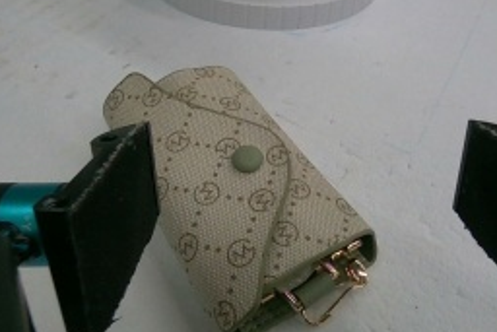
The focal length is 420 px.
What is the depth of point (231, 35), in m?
0.24
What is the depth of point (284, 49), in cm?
23.7
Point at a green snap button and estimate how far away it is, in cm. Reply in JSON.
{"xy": [247, 158], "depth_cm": 13.5}
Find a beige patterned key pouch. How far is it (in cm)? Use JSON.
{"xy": [272, 241], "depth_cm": 12.5}
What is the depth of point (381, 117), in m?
0.21
